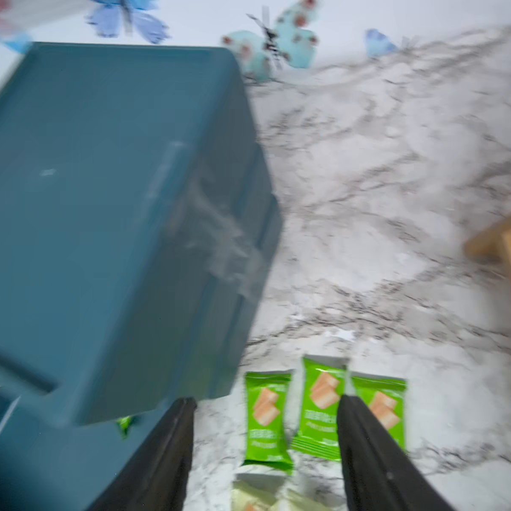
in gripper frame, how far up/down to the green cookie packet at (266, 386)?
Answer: 6 inches down
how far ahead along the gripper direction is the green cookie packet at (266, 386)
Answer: 6 inches
